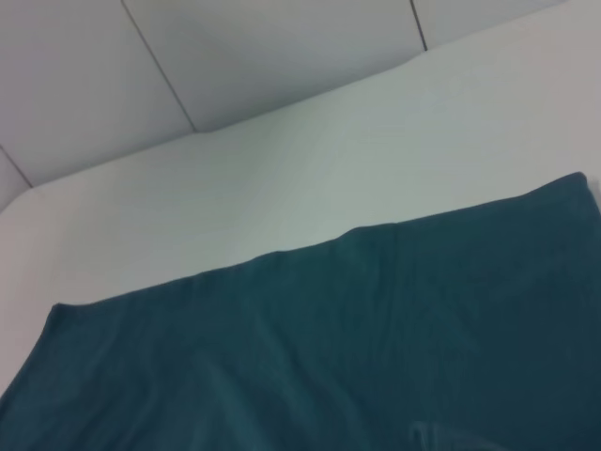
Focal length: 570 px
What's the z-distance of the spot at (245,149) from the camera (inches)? ~31 inches
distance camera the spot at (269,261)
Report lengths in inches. ~21 inches
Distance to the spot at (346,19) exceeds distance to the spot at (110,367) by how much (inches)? ~11 inches
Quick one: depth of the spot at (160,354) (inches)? ~19 inches
